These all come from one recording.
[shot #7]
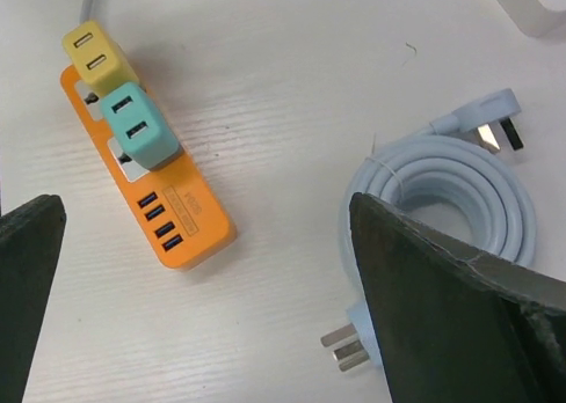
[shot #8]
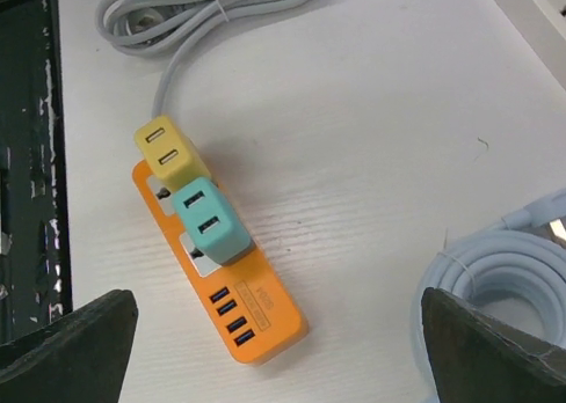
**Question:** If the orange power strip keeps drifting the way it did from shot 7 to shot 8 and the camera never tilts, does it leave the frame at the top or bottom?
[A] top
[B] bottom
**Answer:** B

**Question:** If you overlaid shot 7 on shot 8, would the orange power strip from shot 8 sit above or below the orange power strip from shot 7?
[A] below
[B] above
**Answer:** A

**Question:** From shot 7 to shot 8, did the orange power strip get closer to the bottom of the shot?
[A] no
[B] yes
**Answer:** B

